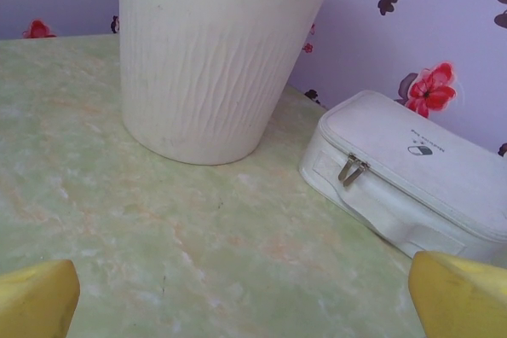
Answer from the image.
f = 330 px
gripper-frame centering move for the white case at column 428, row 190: Right by 215 mm; down by 134 mm
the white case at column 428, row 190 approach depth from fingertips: 247 mm
